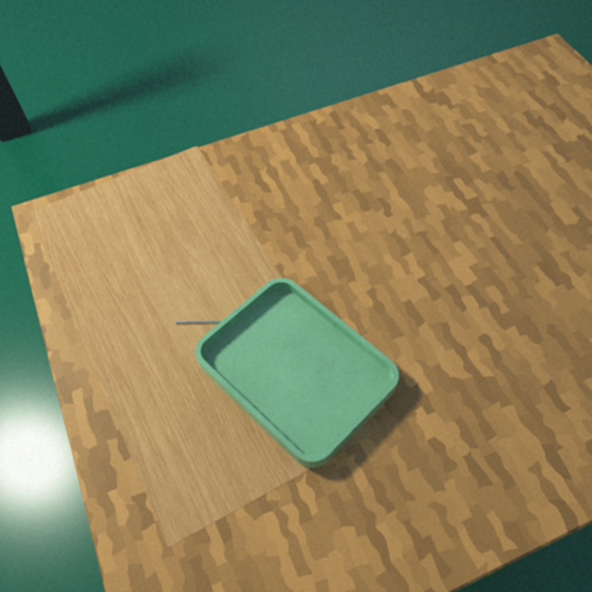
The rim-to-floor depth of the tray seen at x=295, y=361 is 1.5 cm.
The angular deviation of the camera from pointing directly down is 32 deg.
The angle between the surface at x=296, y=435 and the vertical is 90 deg.
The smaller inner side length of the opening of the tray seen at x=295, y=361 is 15.2 cm.
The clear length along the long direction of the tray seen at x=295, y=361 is 20.4 cm.
